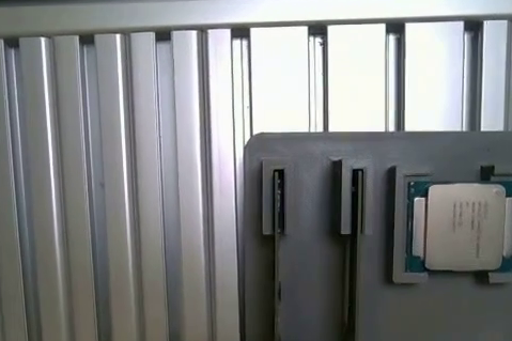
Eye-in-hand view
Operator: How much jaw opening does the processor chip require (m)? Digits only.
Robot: 0.038
